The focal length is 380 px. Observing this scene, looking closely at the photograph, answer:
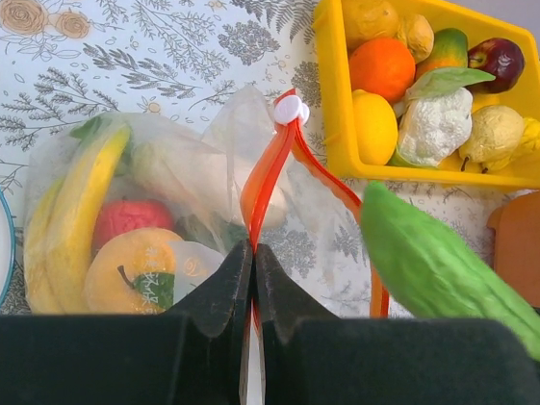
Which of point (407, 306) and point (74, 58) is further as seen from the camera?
point (74, 58)

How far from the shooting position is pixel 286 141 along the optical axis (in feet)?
0.550

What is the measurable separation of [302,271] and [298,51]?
0.260 meters

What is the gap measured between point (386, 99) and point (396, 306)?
238mm

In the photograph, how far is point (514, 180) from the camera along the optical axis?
0.484 m

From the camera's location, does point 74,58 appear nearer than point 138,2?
Yes

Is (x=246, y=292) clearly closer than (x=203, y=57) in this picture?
Yes

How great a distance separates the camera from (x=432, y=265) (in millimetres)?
168

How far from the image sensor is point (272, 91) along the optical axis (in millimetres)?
426

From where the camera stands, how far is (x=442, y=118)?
404 mm

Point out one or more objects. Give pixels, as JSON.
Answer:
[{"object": "banana", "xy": [77, 198]}, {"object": "zip-top bag", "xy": [168, 164]}]

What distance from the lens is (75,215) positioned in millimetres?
230

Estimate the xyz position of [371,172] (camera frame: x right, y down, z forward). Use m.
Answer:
(0.101, -0.030, 0.382)

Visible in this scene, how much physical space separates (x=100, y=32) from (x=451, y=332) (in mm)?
406

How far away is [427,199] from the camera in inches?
19.68

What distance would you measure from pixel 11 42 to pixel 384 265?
35.3 centimetres

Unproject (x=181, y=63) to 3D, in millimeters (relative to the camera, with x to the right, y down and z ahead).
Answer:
(-91, -143, 384)

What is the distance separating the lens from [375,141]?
40.0 cm
